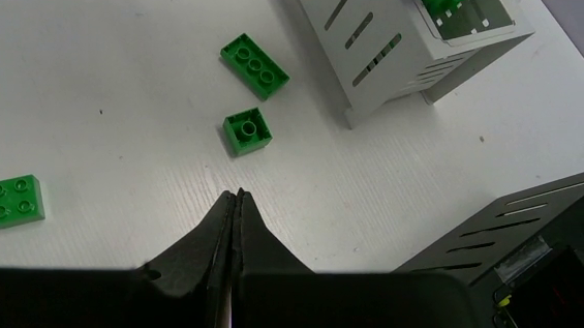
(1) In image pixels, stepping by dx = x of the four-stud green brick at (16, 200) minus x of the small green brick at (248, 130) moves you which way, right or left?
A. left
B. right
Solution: A
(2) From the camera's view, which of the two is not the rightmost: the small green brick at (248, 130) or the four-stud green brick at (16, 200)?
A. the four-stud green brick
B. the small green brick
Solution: A
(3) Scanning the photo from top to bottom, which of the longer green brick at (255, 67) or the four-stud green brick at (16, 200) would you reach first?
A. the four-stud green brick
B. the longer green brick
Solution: B
